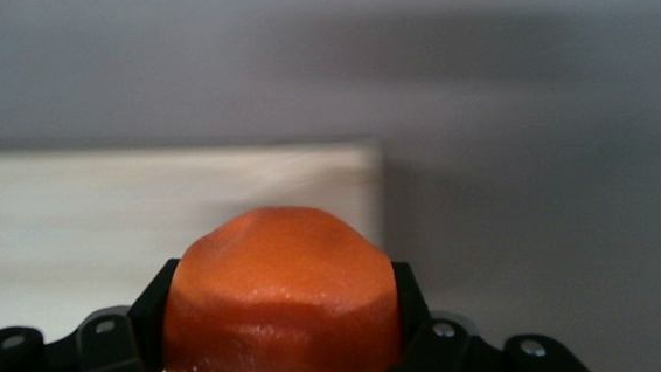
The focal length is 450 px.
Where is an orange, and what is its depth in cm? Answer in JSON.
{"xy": [283, 305], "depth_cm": 11.7}
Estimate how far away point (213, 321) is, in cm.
11.7
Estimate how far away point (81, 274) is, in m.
0.231
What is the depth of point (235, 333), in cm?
11.6
